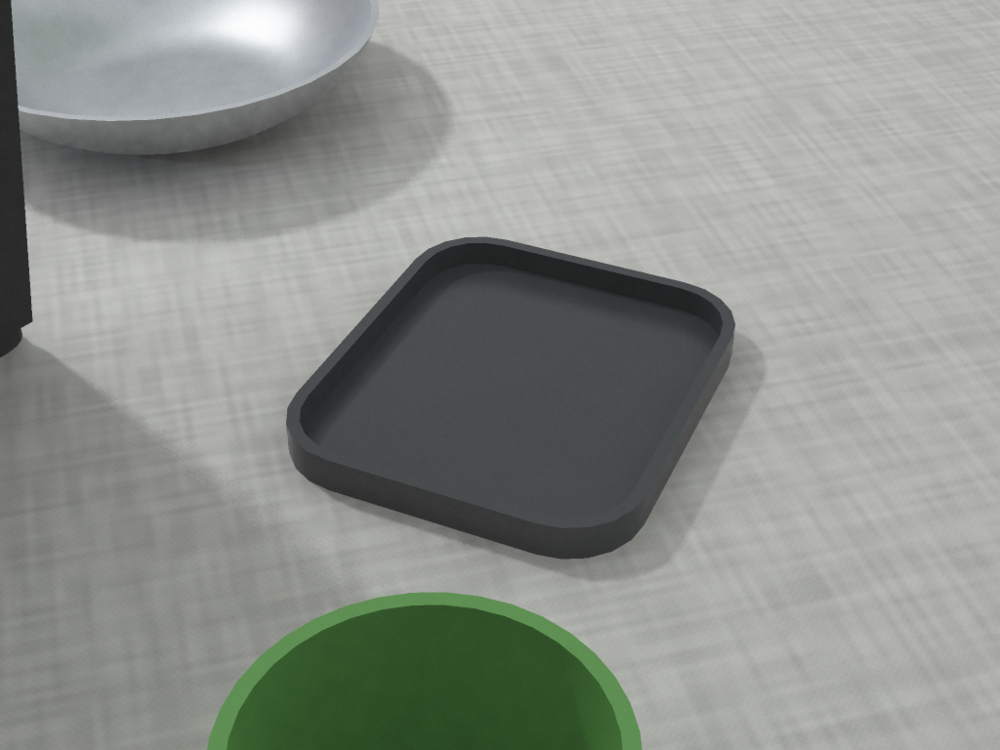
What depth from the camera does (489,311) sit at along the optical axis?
49.2 cm

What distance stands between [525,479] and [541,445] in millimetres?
16

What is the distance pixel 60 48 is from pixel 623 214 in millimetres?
255

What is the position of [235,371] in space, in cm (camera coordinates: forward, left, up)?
(47.1, 8.2, 0.1)

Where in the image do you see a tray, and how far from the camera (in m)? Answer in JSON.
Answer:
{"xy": [516, 395], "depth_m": 0.456}

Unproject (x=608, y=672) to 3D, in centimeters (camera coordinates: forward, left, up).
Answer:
(24.5, -1.8, -4.8)

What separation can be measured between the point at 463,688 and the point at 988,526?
0.675ft

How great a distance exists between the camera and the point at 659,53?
0.650 meters

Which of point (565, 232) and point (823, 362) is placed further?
point (565, 232)

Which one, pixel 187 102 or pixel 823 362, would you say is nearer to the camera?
pixel 823 362

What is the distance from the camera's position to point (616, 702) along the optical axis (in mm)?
240

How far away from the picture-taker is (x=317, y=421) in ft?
1.465

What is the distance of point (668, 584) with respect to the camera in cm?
39.8

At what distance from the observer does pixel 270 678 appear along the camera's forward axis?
9.68 inches

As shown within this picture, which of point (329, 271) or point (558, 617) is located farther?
point (329, 271)

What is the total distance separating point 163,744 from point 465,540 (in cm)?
9.8

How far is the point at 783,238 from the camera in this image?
532 millimetres

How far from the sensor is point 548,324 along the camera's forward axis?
19.12 inches
